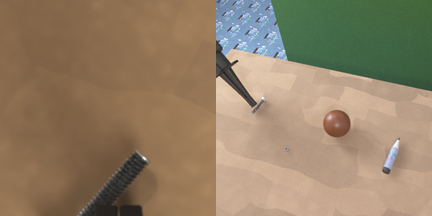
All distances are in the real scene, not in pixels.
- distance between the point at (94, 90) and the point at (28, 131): 4 cm
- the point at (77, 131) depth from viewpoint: 16 cm
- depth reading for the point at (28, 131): 17 cm
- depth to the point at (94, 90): 16 cm
